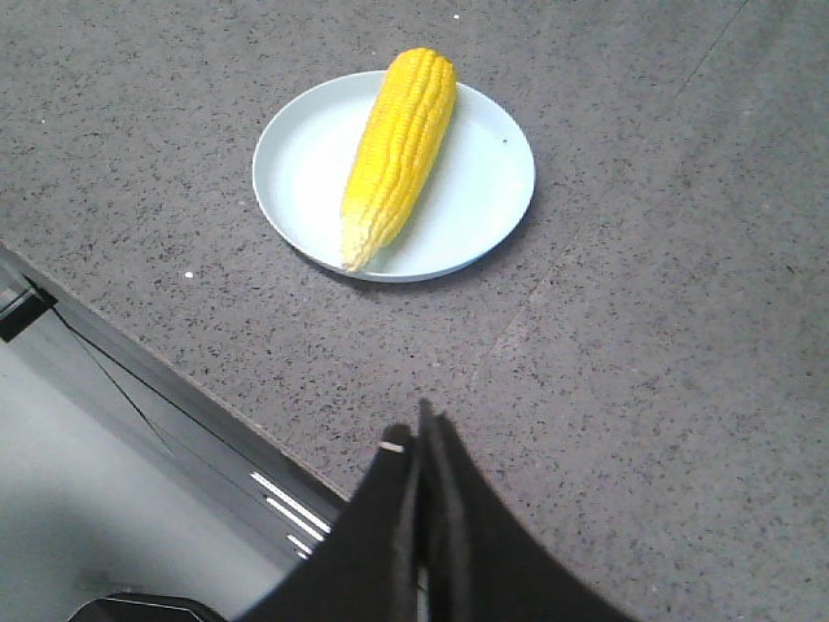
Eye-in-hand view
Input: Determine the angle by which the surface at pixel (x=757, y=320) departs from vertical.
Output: about 90°
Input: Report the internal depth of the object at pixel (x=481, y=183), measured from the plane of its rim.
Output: about 17mm
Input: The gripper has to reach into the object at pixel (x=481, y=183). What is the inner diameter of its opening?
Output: about 176mm
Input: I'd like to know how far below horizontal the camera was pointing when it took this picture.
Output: about 58°
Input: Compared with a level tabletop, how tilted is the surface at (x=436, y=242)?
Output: about 3°
